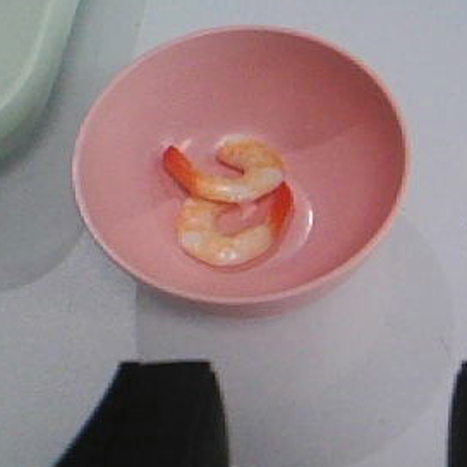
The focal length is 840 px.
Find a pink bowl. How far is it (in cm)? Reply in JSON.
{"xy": [278, 86], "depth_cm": 38.3}
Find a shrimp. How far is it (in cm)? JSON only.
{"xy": [248, 155], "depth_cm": 38.4}
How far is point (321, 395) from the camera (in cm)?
34.6
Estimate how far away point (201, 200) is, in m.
0.38
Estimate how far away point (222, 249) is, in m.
0.37
